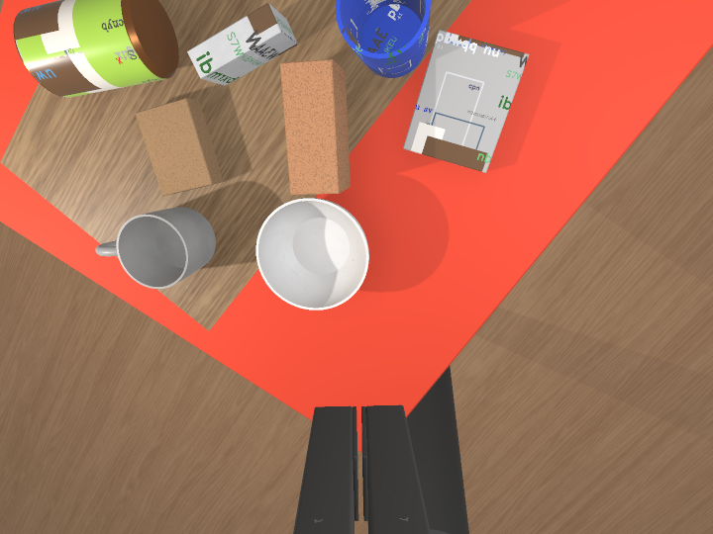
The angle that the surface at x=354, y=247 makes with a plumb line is 49 degrees.
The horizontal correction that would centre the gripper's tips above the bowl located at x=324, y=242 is 93 millimeters.
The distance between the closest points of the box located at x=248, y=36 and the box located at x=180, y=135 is 31 millimeters.
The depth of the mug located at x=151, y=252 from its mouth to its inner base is 57 millimeters.
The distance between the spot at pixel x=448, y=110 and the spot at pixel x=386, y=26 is 89 millimeters.
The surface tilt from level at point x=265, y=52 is 90 degrees.
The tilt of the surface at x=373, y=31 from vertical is 90 degrees.
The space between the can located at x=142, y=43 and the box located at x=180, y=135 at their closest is 19 millimeters.
